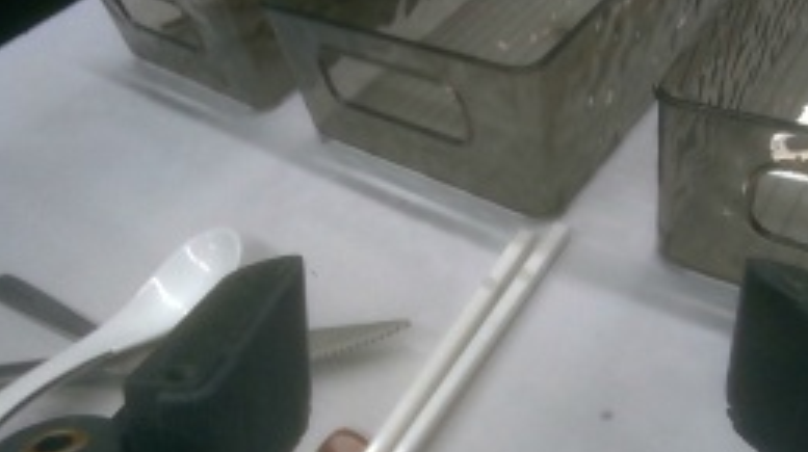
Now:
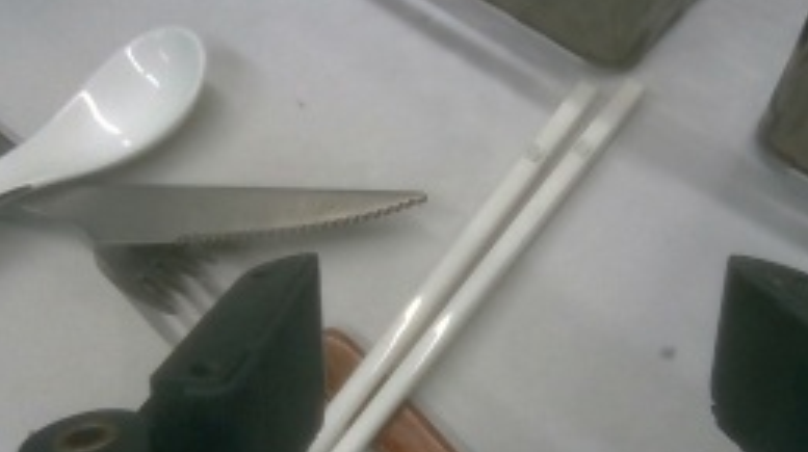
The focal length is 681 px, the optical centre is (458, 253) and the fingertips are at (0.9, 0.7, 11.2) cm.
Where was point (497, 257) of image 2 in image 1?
[468, 358]
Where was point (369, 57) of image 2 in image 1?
[363, 233]
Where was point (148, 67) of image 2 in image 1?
[200, 257]
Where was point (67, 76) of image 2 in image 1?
[138, 274]
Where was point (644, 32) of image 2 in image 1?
[560, 189]
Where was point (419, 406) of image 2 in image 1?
out of view
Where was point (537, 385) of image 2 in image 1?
[508, 451]
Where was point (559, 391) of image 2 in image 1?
out of view
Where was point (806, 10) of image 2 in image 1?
[656, 155]
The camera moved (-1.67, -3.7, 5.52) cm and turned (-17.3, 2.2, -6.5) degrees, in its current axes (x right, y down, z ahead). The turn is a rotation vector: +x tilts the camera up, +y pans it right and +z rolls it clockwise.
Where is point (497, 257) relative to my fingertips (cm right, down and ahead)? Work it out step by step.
In image 1: (468, 358)
Lens distortion: small
Corrected for the turn = (468, 358) rotated by (17.3, -2.2, 6.5) degrees = (441, 150)
Parallax in y = 150 − 257 = -107 px
Pixels from centre = 150 − 253 = -103 px
Depth = (focal length × move down − pixels from centre × move ahead) ÷ parallax = (681 × (-3.7) − (-103) × 5.52) ÷ (-107) = (-2519.7 − (-568.56)) ÷ (-107) = -1951.14 ÷ (-107) = 18.2 cm
Right of the camera = (x − centre x) × depth ÷ focal length = (497 − 458) × 18.2 ÷ 681 = 1.0 cm
Down from the camera = (y − centre y) × depth ÷ focal length = (257 − 253) × 18.2 ÷ 681 = 0.1 cm
From the fingertips = (right, down, depth) − fingertips = (1.0, 0.1, 18.2) − (0.9, 0.7, 11.2) = (0.1, -0.6, 7.0) cm
Between the fingers? no
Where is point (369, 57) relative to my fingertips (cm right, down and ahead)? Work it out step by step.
In image 1: (363, 233)
Lens distortion: small
Corrected for the turn = (363, 233) rotated by (17.3, -2.2, 6.5) degrees = (345, 5)
Parallax in y = 5 − 57 = -52 px
Pixels from centre = 5 − 253 = -248 px
Depth = (focal length × move down − pixels from centre × move ahead) ÷ parallax = (681 × (-3.7) − (-248) × 5.52) ÷ (-52) = (-2519.7 − (-1368.96)) ÷ (-52) = -1150.74 ÷ (-52) = 22.1 cm
Right of the camera = (x − centre x) × depth ÷ focal length = (369 − 458) × 22.1 ÷ 681 = -2.9 cm
Down from the camera = (y − centre y) × depth ÷ focal length = (57 − 253) × 22.1 ÷ 681 = -6.4 cm
From the fingertips = (right, down, depth) − fingertips = (-2.9, -6.4, 22.1) − (0.9, 0.7, 11.2) = (-3.8, -7.1, 10.9) cm
Between the fingers? no
